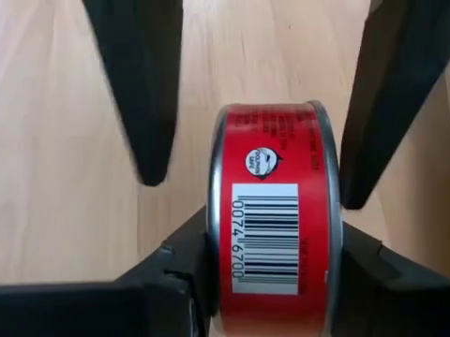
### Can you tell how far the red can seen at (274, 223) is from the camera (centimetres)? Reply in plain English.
About 7.4 cm.

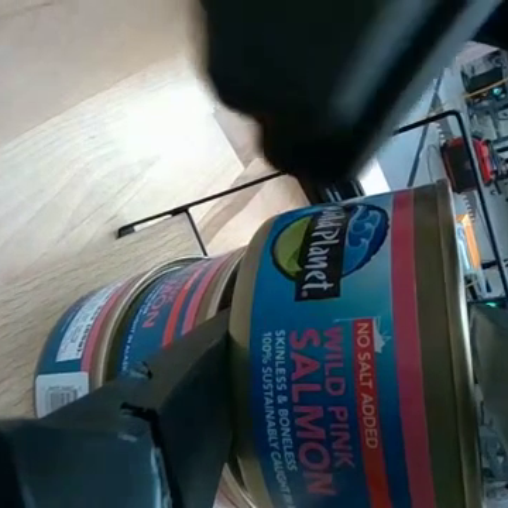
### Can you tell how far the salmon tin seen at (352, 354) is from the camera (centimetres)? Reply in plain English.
About 8.7 cm.

